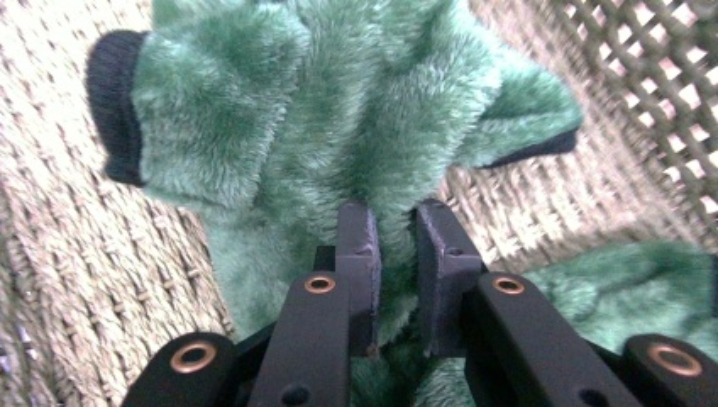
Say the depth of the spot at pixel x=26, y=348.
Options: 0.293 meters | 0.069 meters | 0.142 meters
0.142 meters
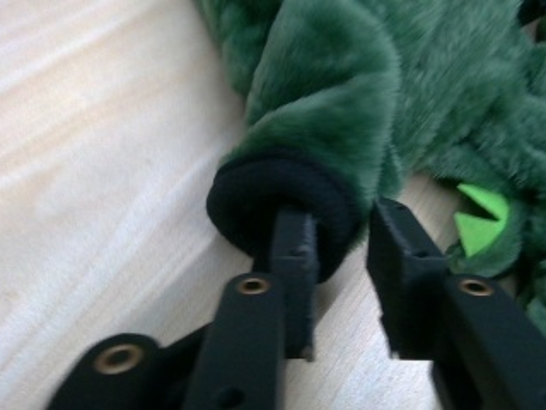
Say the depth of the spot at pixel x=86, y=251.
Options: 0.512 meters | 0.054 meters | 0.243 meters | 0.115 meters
0.115 meters
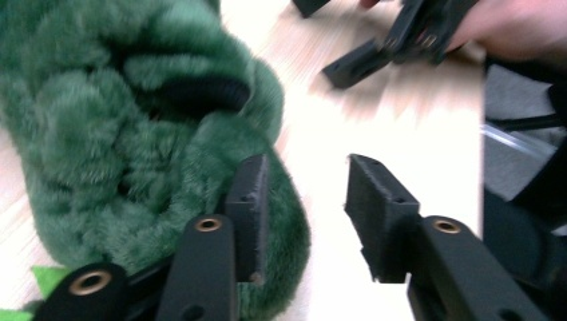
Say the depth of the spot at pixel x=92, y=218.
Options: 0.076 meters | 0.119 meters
0.119 meters
